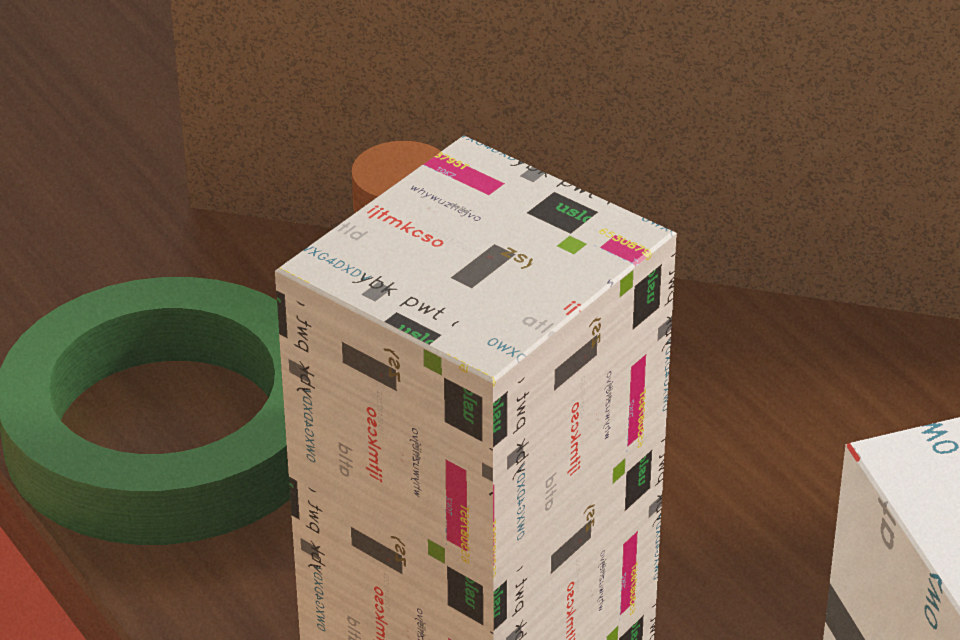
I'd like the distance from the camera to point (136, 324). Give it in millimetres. 899
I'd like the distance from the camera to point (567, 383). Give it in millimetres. 619
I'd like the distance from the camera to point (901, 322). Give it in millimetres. 928
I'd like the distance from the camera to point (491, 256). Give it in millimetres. 625
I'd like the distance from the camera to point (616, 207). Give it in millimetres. 640
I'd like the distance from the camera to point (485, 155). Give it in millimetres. 657
